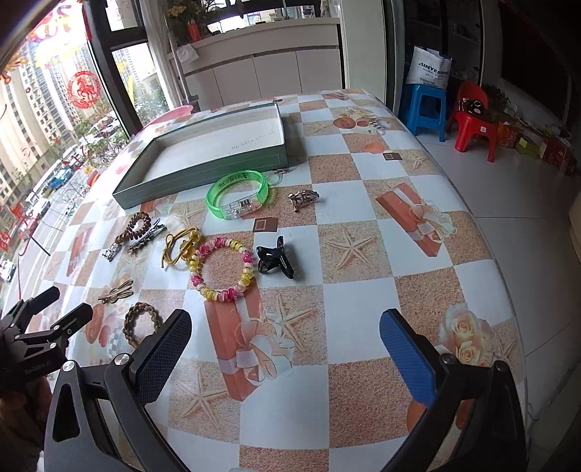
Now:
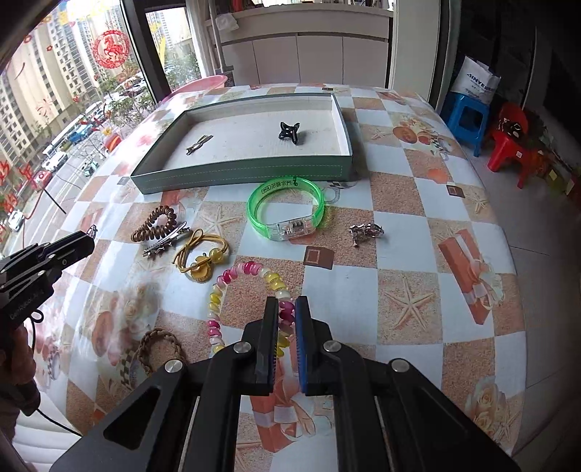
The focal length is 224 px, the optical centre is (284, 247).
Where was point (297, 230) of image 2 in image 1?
[245, 207]
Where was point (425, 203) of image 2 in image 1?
[360, 170]
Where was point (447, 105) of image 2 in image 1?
[405, 97]
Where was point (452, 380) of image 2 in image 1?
[415, 310]
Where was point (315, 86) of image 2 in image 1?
[267, 100]
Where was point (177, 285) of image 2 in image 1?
[155, 268]
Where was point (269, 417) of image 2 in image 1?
[233, 363]
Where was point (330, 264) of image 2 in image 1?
[275, 227]
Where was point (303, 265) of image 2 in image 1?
[252, 233]
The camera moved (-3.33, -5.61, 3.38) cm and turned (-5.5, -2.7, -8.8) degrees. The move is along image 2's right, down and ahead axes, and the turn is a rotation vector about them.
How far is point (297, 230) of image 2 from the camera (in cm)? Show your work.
In image 1: (245, 207)
Lens distortion: small
Without the rotation = (245, 207) rotated by (5.5, 2.7, 8.8) degrees = (263, 180)
Parallax in y = 180 − 230 = -50 px
Pixels from centre = 180 − 247 = -67 px
Depth = (focal length × move down − pixels from centre × move ahead) ÷ parallax = (224 × (-5.61) − (-67) × 3.38) ÷ (-50) = (-1256.64 − (-226.46)) ÷ (-50) = -1030.18 ÷ (-50) = 20.6 cm
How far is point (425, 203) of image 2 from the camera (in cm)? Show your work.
In image 1: (360, 170)
Lens distortion: too large to triangulate
Estimated depth ≈ 21.2 cm
